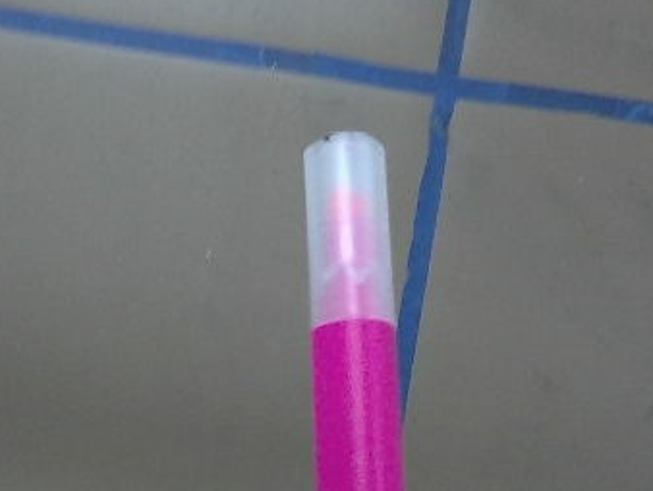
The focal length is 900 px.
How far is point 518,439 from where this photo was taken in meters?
0.402

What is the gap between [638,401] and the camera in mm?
402

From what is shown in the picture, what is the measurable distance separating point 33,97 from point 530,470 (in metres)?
0.282

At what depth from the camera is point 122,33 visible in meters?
0.414

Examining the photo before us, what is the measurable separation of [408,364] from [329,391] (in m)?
0.253

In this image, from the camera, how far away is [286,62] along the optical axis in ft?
1.352

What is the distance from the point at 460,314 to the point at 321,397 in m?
0.255

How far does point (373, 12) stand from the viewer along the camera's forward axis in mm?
413

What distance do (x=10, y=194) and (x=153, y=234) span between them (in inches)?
2.70

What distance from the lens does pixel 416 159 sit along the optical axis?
0.409 meters

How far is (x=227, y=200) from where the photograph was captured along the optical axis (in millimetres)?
410

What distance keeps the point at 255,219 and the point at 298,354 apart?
0.064m

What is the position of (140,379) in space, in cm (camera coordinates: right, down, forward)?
(-8.5, 6.1, 40.6)

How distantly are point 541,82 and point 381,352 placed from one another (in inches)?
11.10

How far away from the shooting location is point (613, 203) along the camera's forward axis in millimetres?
406

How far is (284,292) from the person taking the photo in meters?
0.407

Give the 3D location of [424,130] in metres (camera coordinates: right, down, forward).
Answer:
(0.044, -0.051, 0.410)

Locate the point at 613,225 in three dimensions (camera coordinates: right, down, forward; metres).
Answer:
(0.127, -0.009, 0.406)
